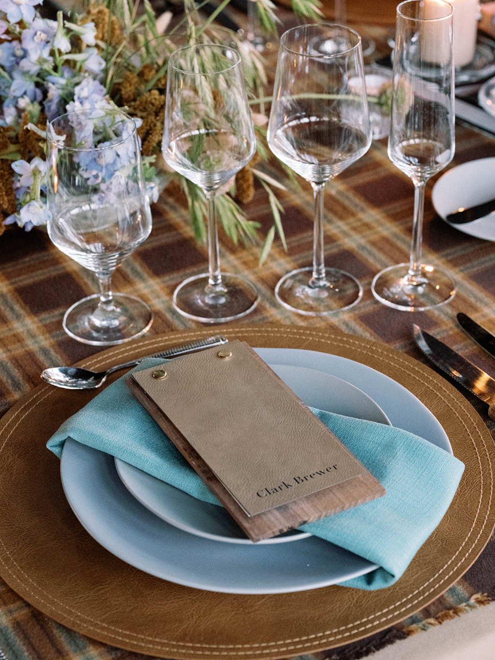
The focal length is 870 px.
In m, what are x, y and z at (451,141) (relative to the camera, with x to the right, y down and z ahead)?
(0.23, -0.22, 1.00)

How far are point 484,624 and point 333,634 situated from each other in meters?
0.12

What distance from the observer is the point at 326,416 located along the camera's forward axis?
0.79m

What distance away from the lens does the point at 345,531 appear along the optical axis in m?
0.67

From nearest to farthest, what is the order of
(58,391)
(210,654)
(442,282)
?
(210,654)
(58,391)
(442,282)

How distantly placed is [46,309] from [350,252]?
406mm

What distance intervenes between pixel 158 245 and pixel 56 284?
0.15m

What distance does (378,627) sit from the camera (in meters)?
0.66

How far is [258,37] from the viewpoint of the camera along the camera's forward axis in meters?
1.76

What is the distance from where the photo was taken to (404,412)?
0.84 meters

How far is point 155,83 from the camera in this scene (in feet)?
3.92

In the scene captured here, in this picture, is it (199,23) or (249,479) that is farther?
(199,23)

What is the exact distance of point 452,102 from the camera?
3.22ft

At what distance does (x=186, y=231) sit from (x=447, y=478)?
2.05 ft

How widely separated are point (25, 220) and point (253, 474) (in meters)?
0.54

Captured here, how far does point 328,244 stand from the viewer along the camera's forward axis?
46.7 inches

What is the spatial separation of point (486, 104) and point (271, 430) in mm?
918

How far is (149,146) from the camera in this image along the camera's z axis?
114 centimetres

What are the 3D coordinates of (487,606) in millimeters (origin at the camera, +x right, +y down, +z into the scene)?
(191, 220, 687)

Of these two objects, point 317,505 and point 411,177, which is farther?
point 411,177

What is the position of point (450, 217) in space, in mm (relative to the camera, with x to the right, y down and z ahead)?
(273, -152, 1171)

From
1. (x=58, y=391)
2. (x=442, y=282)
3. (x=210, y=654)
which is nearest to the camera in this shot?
(x=210, y=654)

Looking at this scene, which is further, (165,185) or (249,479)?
(165,185)
